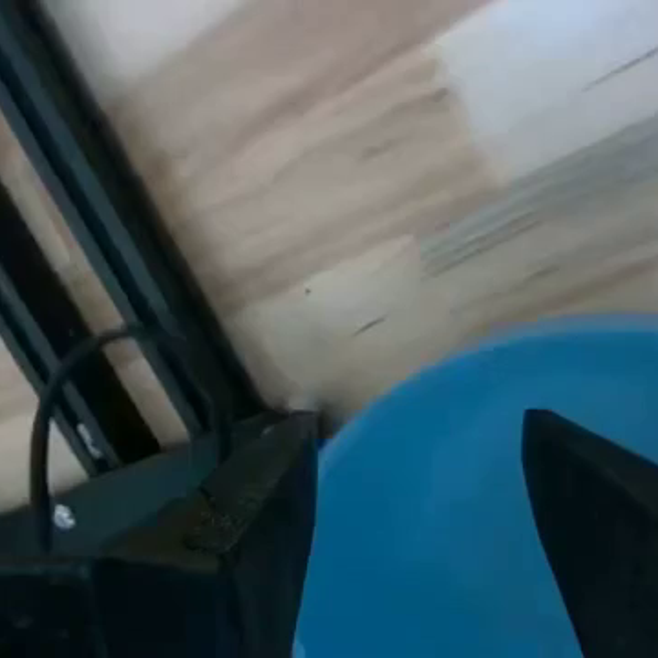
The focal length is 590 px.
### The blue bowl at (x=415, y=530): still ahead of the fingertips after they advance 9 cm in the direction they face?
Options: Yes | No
No

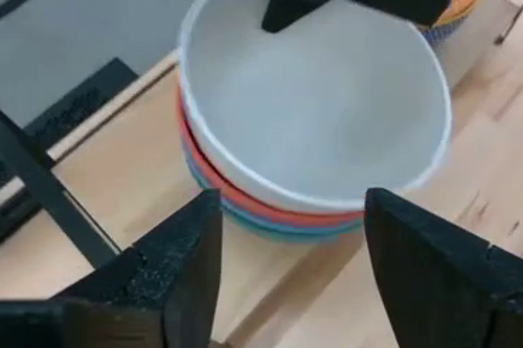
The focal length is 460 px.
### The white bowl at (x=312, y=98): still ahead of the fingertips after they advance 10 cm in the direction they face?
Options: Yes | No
Yes

